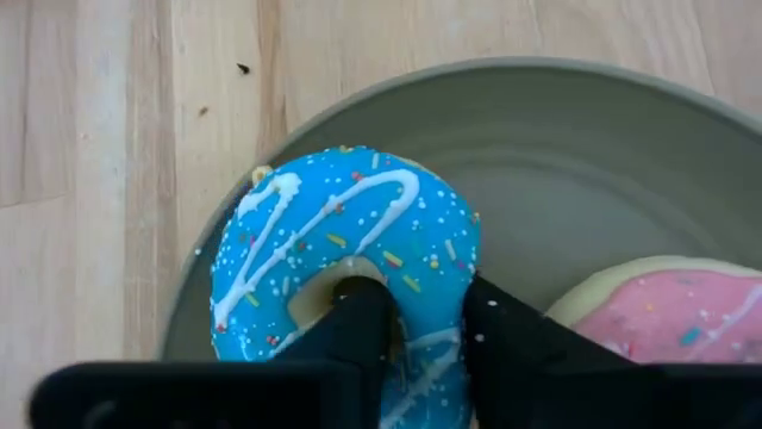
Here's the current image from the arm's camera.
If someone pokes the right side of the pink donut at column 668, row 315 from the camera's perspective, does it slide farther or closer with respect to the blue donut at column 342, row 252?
closer
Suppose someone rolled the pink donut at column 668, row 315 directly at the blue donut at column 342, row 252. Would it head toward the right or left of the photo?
left
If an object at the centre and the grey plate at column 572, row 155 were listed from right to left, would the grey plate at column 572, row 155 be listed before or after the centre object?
before
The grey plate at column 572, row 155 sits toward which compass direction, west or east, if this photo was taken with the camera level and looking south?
west
